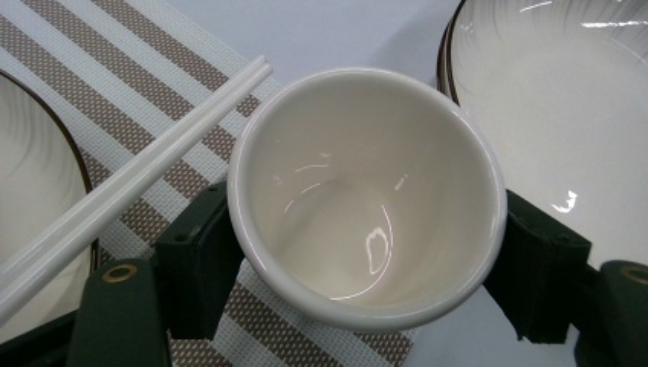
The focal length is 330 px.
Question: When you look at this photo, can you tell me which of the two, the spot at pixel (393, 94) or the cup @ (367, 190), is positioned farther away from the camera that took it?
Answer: the cup @ (367, 190)

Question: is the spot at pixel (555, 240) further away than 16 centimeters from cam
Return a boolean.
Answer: false

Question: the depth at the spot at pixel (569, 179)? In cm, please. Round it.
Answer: 16 centimeters

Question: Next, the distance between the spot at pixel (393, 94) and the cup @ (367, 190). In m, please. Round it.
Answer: 0.04 meters

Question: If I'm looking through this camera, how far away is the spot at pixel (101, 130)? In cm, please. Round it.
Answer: 14 centimeters

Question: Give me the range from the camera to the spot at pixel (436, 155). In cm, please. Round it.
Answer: 9 centimeters

